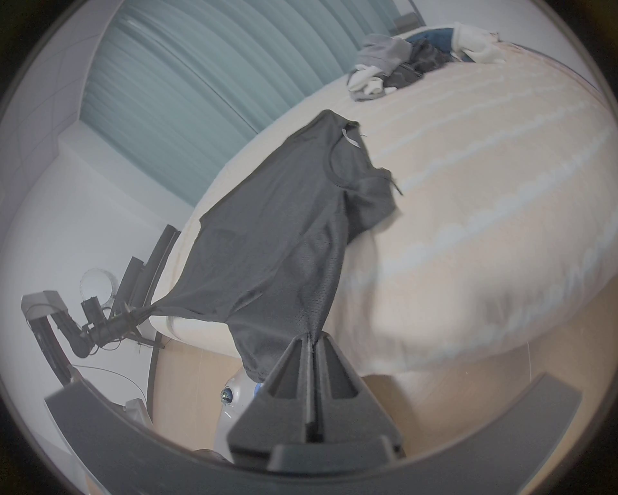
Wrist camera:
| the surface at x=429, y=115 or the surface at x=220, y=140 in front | The surface at x=429, y=115. |
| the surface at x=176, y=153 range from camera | 152.4cm. |
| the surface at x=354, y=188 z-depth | 16.4cm. |
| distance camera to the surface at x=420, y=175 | 14.0cm. |
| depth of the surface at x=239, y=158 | 97.0cm. |
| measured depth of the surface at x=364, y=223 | 14.5cm. |
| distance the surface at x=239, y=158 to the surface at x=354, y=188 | 108.6cm. |
